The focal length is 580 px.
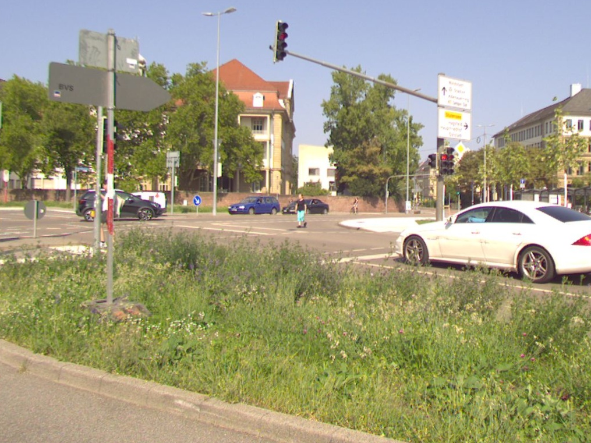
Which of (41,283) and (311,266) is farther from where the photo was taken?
(41,283)

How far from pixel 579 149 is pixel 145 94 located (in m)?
22.2

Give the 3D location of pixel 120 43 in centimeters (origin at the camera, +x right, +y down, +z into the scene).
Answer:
(-170, -171, 584)

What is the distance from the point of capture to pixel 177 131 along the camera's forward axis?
71617 mm

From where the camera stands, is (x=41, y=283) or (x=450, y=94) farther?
(x=450, y=94)

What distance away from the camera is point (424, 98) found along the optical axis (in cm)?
2136

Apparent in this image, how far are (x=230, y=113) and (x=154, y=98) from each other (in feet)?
239

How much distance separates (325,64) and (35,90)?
70841 mm

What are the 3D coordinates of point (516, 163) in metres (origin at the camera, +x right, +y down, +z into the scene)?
(12.18, -3.08, 30.72)

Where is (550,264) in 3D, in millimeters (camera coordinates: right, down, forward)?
(4345, 725, 9559)

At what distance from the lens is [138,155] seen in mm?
74139

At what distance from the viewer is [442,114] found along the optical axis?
2164cm

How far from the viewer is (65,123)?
5929 centimetres

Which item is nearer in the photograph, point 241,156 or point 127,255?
point 127,255

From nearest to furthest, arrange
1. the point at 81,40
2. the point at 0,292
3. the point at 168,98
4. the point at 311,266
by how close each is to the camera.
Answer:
the point at 81,40 < the point at 168,98 < the point at 311,266 < the point at 0,292

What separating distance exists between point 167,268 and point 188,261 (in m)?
1.03

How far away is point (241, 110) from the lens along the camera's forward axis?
260 ft

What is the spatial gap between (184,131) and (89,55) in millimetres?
68368

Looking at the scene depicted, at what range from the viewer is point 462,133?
22.2 metres

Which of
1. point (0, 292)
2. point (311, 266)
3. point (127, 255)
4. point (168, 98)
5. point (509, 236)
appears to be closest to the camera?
point (168, 98)

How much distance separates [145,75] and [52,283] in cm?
335

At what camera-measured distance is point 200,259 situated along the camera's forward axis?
8692 mm

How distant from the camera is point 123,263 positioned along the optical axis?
8.91 meters
